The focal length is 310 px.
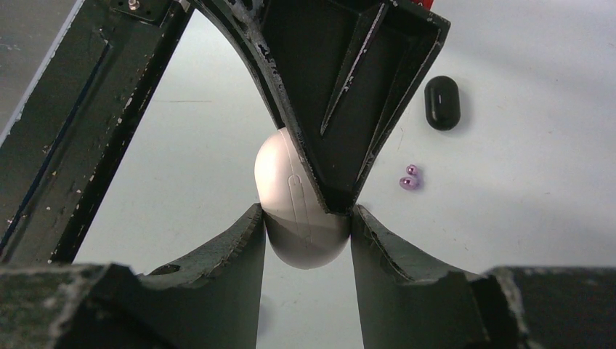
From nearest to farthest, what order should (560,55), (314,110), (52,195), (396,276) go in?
(396,276) < (314,110) < (52,195) < (560,55)

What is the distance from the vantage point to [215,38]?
1.325ft

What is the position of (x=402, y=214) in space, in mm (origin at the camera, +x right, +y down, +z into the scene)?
(106, 45, 362)

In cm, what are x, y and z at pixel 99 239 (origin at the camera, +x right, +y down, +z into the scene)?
(-24.5, 7.4, 35.9)

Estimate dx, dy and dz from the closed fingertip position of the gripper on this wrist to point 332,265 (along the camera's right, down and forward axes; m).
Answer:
(0.025, 0.083, 0.203)

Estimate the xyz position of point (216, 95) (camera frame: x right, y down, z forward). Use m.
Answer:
(-0.118, -0.100, 0.390)

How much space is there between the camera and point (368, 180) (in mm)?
370

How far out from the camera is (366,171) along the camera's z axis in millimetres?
125

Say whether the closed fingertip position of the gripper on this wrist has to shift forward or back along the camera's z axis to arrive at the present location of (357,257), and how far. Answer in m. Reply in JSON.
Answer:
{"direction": "back", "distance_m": 0.024}

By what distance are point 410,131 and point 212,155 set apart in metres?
0.241

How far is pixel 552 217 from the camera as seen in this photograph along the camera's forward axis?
362mm

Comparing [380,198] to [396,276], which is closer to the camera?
[396,276]

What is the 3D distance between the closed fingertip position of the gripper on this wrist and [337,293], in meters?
0.230

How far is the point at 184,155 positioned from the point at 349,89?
31.2cm

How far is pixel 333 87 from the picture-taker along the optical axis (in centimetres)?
11.1

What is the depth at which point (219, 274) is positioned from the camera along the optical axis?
0.070 meters

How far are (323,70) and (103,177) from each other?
37.0cm

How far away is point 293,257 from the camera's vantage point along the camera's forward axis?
13.9cm

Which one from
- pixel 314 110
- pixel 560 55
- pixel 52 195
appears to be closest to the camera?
pixel 314 110

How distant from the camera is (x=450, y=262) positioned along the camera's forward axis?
1.159 ft

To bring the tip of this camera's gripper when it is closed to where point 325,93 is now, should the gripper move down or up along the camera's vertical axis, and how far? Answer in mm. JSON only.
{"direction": "up", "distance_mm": 46}

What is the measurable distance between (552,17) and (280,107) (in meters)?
0.482

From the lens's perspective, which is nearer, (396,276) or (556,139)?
(396,276)

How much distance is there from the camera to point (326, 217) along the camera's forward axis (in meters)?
0.133

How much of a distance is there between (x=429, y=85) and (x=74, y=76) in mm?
441

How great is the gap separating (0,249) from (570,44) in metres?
0.737
